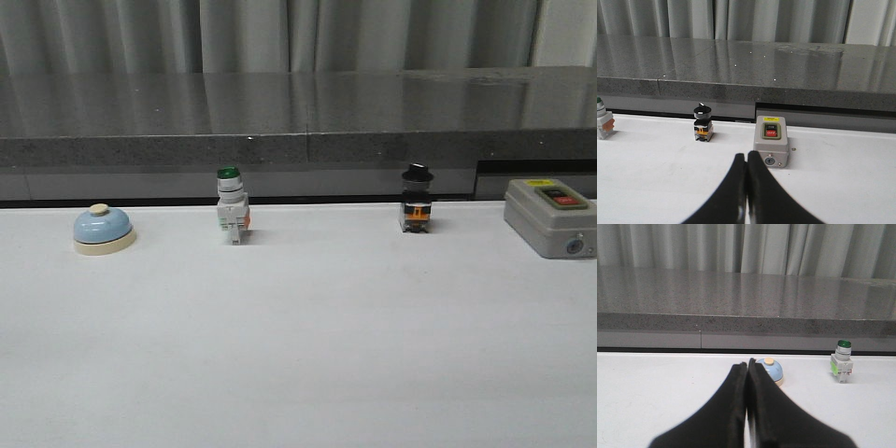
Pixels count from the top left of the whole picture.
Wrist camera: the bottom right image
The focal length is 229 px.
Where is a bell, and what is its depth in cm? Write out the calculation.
Position in the image: (772, 371)
Opposite edges: (764, 358), (782, 379)
Apparent span = sqrt((782 - 764)^2 + (379 - 358)^2) = 28 px
Real span ≈ 5.3 cm
Depth = focal length * real span / apparent span = 229 * 5.3 / 28 = 43.3 cm
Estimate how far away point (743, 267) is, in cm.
111.5
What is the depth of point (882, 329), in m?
0.54
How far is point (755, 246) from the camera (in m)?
1.11
